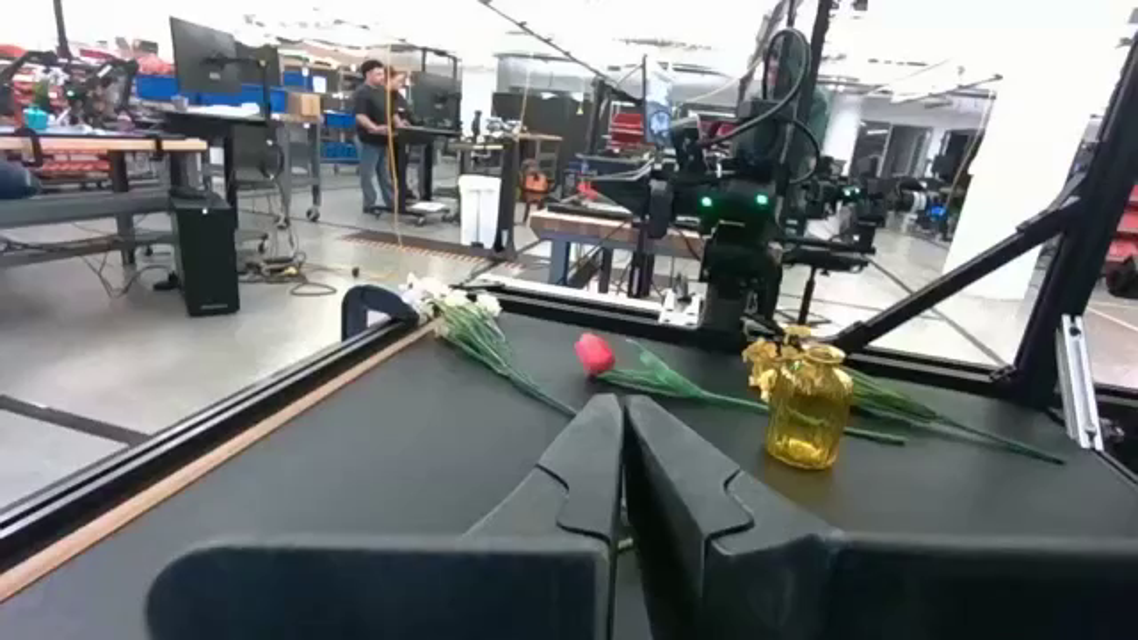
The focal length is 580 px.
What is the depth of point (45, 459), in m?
1.831
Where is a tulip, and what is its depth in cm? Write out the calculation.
Pixel: (596, 352)
Edge pixels: (584, 332), (604, 372)
Size in the image = √((604 − 584)² + (372 − 332)²) = 45 px
Physical size ≈ 4.9 cm
Distance from the camera = focal length × physical size / size in the image = 580 × 4.9 / 45 = 63.2 cm
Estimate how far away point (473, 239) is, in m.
5.141
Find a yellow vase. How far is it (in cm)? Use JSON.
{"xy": [804, 400], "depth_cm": 46.9}
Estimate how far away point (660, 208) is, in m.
0.593
